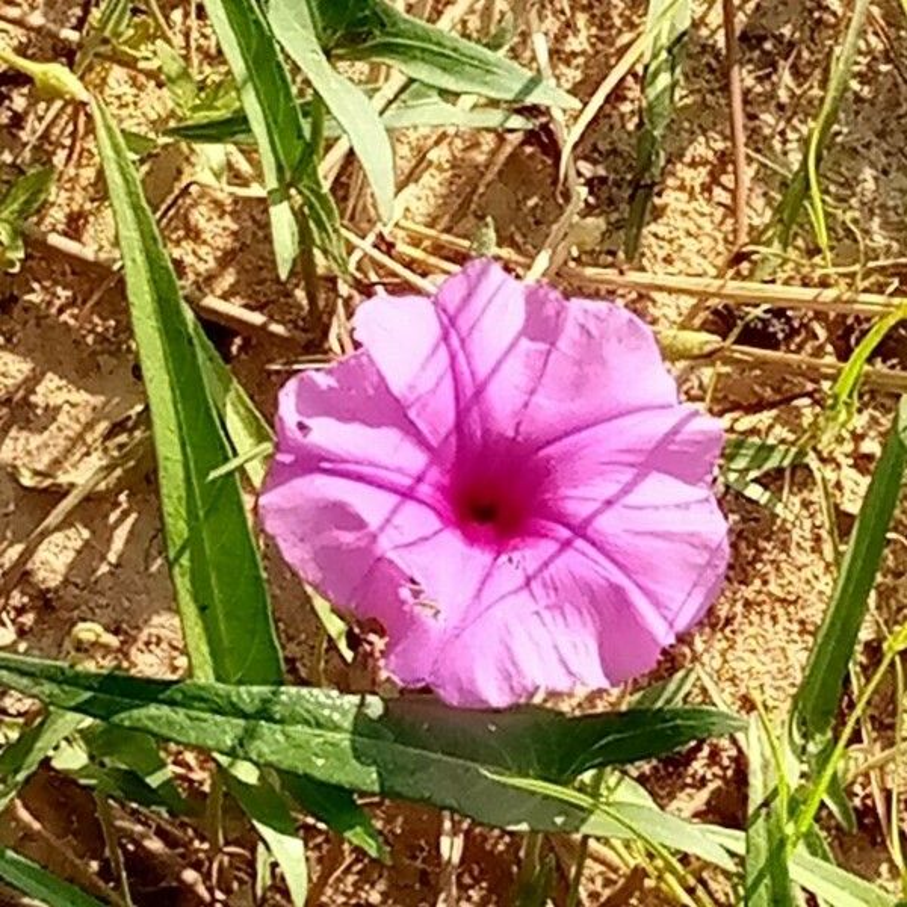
What's the range from the camera to the pink flower at (501, 489)? I need it in centimetres. Looks like 38.7 centimetres.
What's the actual width across the pink flower at (501, 489)? I need it in centimetres. About 5.4 centimetres across.
How far off is the green stem at (841, 747) from whoever took this picture? I need it in centimetres. Estimated at 38.5 centimetres.
